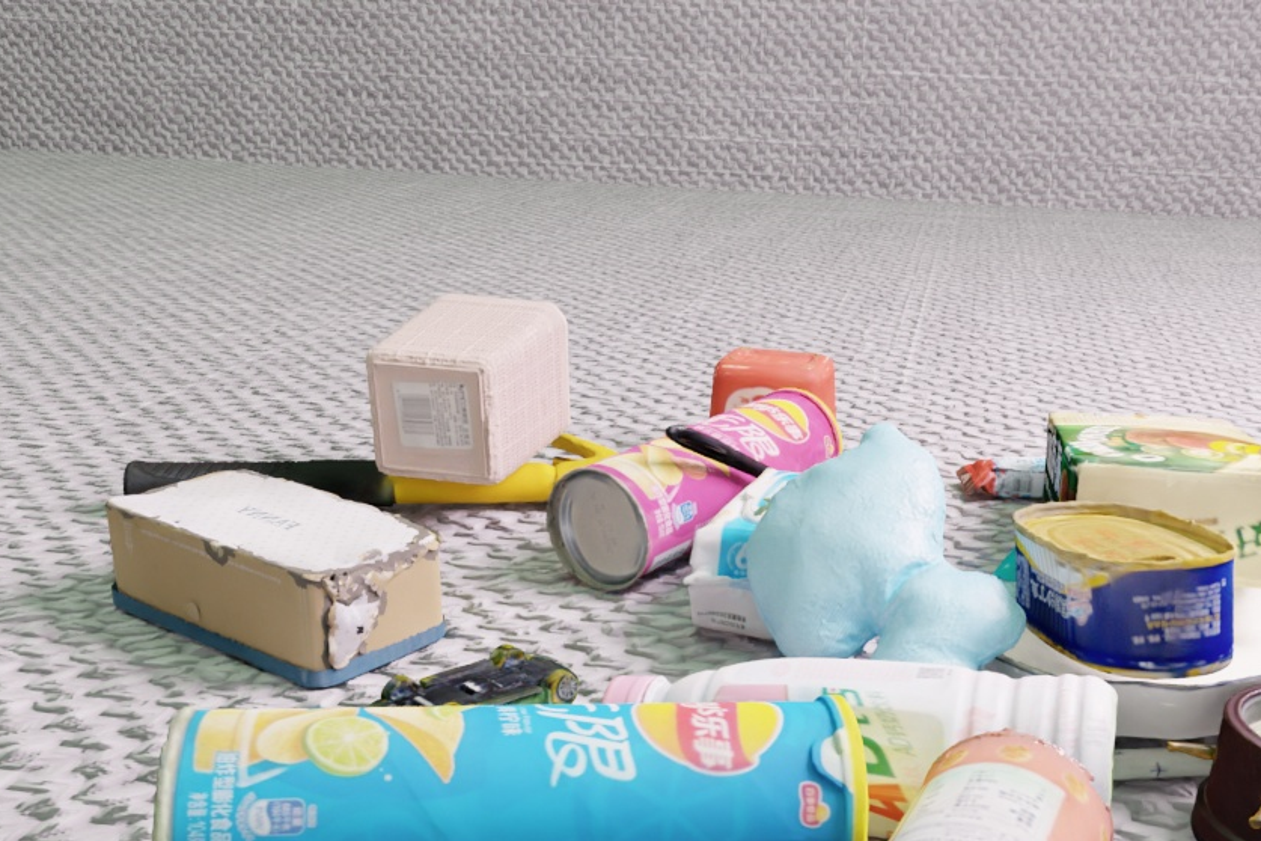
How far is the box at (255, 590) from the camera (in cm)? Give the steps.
Opposite edges: (107, 522), (446, 631)
True size across the view ≈ 17.6 cm
Apparent size = √((446 − 107)² + (631 − 522)²) = 356 px
Focal length ≈ 1380 px
Depth = focal length × true size / apparent size = 1380 × 17.6 / 356 = 68.2 cm
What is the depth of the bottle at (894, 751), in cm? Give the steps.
Opposite edges: (602, 696), (1115, 696)
True size across the view ≈ 19.8 cm
Apparent size = 1115 − 602 = 513 px
Depth = focal length × true size / apparent size = 1380 × 19.8 / 513 = 53.3 cm
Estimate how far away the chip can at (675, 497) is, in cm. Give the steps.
Opposite edges: (554, 549), (832, 409)
True size across the view ≈ 18.4 cm
Apparent size = √((832 − 554)² + (549 − 409)²) = 311 px
Depth = focal length × true size / apparent size = 1380 × 18.4 / 311 = 81.6 cm
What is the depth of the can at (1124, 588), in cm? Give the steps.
Opposite edges: (1014, 588), (1233, 588)
True size across the view ≈ 9.5 cm
Apparent size = 1233 − 1014 = 219 px
Depth = focal length × true size / apparent size = 1380 × 9.5 / 219 = 59.9 cm
